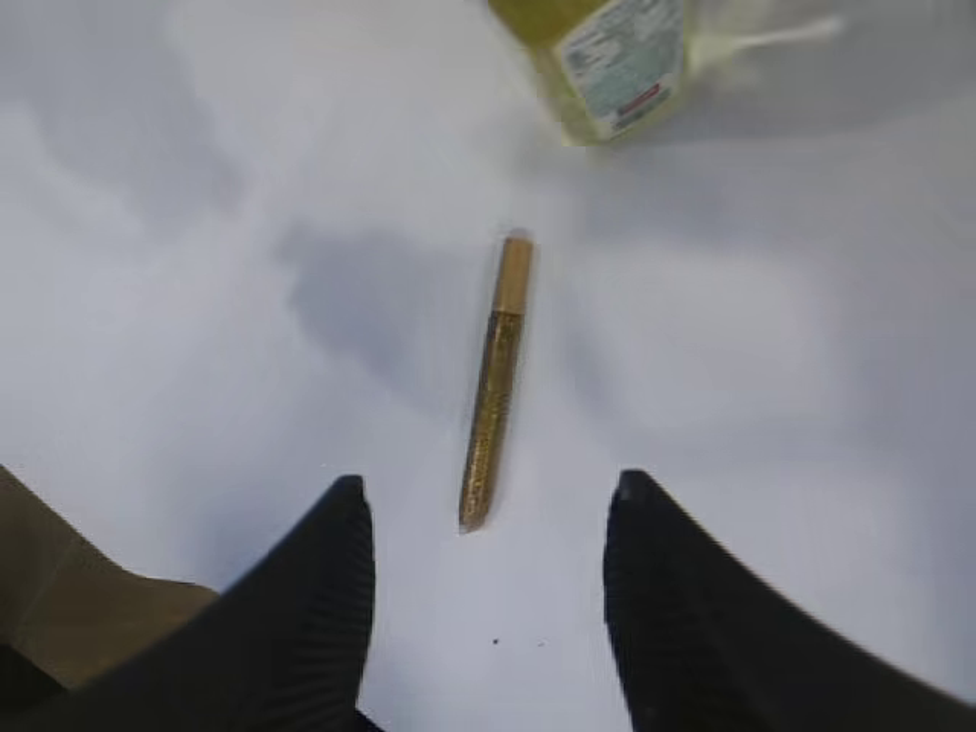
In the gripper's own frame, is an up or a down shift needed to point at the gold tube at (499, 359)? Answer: Down.
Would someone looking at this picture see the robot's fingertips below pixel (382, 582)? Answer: No.
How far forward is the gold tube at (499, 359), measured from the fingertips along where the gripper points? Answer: 187 mm forward.
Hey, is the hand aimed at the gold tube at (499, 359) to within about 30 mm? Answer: no
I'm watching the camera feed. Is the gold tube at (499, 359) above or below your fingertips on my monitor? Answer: Above.
